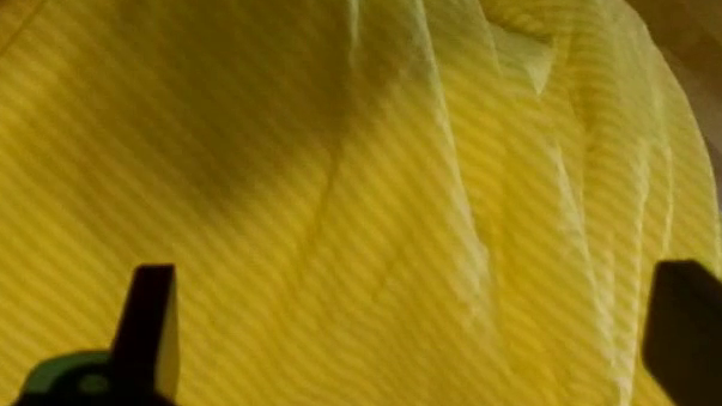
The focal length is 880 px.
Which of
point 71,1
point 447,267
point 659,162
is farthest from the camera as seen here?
point 659,162

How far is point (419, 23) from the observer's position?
402mm

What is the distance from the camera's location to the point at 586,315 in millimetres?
435

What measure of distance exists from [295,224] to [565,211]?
0.13 metres

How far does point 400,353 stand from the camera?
0.43 meters

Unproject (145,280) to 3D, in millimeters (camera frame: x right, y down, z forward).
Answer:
(-35, 13, 140)

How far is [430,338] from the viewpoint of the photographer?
42.5cm

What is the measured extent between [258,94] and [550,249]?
157mm

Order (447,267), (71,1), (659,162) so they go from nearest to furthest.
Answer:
(71,1) → (447,267) → (659,162)

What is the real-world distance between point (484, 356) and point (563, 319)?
0.04 metres

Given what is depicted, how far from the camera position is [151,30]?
1.217ft

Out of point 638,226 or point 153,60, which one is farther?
point 638,226

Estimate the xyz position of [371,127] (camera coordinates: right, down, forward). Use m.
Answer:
(0.004, -0.034, 0.395)

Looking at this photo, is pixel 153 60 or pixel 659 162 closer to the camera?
pixel 153 60

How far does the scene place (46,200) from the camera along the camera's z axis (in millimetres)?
376

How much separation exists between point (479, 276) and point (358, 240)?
60 millimetres

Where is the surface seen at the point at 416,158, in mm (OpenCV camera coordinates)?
(24, -20, 399)

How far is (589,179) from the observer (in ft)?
1.51

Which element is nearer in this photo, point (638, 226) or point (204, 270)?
point (204, 270)

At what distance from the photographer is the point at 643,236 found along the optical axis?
1.531 feet

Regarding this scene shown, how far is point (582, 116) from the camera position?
477 millimetres

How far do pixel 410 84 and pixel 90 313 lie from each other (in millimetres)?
180

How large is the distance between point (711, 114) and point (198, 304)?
1.19 metres
